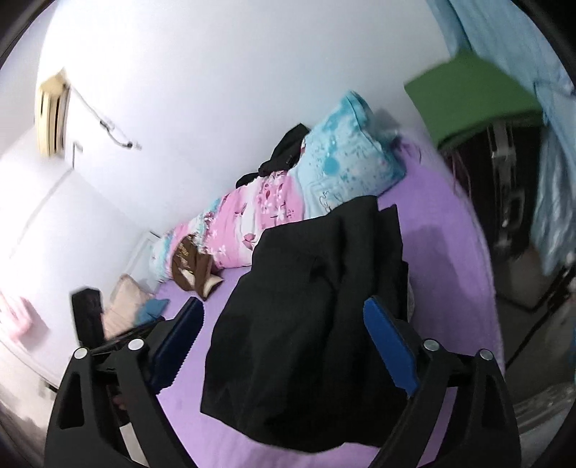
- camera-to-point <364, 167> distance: 54.4cm
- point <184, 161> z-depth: 118.7cm
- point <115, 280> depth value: 155.4cm
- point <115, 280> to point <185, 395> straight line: 141.7cm
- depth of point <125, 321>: 135.9cm
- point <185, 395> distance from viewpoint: 70.3cm
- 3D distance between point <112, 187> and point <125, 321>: 115.2cm
